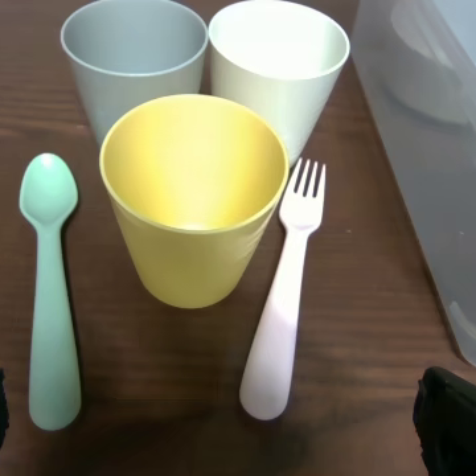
**Told to pick the object farther left in the photo, which should the robot choose: the mint-green spoon at (48, 189) or the grey cup at (132, 40)?**
the mint-green spoon

**Drawing a vertical line through the grey cup at (132, 40), how many of the white cup at (279, 52) and the grey cup at (132, 40) lie strictly to its left in the picture: one or none?**
none

**From the camera's view, is it false that the white cup at (279, 52) is to the right of the gripper?**
no

**If a cloth were dragged sideways across the view toward the right, which would be the final one it met, the mint-green spoon at (48, 189) or the yellow cup at (195, 154)?**
the yellow cup

